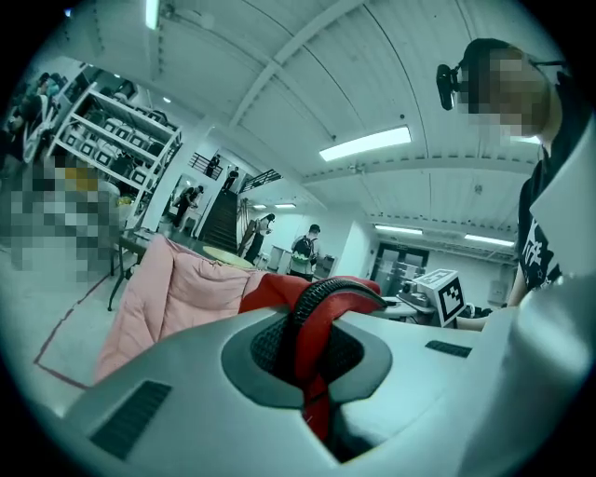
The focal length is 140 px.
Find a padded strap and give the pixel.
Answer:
[320,312]

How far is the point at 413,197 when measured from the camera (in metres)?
2.43

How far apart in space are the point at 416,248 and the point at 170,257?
6.07 m

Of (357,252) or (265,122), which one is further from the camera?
(357,252)

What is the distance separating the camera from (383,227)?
11.463 ft

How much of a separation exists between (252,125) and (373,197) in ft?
10.14

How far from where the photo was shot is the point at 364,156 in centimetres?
209.2

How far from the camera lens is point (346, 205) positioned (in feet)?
12.80

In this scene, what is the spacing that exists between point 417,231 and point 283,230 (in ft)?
13.59

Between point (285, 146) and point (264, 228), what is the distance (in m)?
2.26

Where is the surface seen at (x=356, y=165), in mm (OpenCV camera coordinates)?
(900, -1130, 2003)

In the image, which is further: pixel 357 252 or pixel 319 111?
pixel 357 252

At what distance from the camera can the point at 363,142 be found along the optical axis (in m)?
1.45

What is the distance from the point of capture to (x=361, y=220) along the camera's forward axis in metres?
3.92

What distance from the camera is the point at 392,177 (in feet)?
7.32

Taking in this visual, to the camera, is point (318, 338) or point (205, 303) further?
point (205, 303)

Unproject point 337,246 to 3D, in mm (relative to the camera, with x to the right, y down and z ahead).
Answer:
(1010, 257, 3631)

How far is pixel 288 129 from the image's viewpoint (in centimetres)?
212.9
